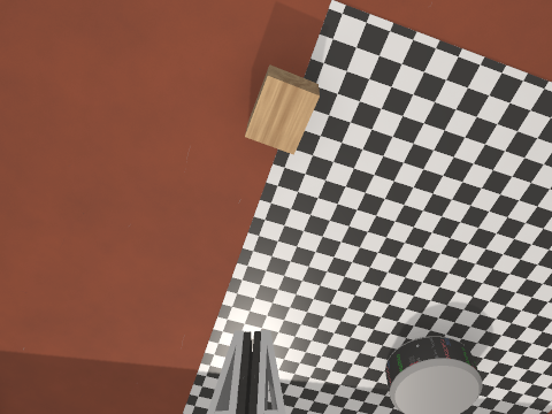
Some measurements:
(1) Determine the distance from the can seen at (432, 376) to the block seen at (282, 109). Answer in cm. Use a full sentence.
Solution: The can seen at (432, 376) and the block seen at (282, 109) are 28.1 cm apart.
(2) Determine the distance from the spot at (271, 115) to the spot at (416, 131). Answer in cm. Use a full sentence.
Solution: The spot at (271, 115) and the spot at (416, 131) are 10.9 cm apart.
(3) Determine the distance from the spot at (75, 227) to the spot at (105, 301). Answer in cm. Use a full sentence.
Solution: The spot at (75, 227) and the spot at (105, 301) are 8.2 cm apart.
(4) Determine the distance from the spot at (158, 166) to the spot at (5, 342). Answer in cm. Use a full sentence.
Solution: The spot at (158, 166) and the spot at (5, 342) are 25.9 cm apart.
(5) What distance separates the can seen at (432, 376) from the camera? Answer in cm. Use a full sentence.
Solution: From the lens, the can seen at (432, 376) is about 43.3 cm away.
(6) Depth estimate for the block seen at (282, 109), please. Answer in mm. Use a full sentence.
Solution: The camera is separated from the block seen at (282, 109) by 318 mm.
